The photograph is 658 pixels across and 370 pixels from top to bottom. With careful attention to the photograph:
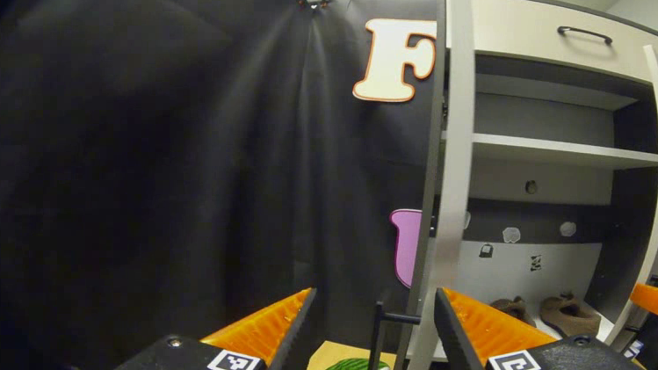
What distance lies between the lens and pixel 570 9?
288 mm

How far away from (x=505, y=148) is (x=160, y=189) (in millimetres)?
584

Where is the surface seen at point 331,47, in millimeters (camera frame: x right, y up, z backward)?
(-7, 447, -721)

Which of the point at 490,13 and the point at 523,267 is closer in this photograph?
the point at 490,13

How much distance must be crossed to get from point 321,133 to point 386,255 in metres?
0.400

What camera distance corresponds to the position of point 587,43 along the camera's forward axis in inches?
11.26

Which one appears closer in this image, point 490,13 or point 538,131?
point 490,13

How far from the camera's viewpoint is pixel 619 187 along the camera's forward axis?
39.3 cm

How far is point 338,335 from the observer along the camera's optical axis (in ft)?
2.539

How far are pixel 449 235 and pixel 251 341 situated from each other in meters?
0.116

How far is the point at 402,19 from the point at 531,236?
0.741 meters

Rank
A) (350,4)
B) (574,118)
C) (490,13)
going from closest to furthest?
(490,13), (574,118), (350,4)

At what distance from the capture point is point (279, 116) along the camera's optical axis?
2.219 feet

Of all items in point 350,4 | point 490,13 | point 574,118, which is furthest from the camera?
point 350,4

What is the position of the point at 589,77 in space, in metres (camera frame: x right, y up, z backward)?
(0.479, 0.223, -0.316)

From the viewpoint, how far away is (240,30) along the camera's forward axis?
50.6 centimetres

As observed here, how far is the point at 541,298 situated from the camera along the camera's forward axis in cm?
51.4

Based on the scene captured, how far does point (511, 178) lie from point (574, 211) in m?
0.199

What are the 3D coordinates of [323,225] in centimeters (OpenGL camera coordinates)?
(-1.6, -12.3, -74.7)

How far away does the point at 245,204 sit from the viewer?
1.935 ft

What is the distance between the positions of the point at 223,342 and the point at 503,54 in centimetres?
53.6

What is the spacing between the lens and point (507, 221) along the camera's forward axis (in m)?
0.554
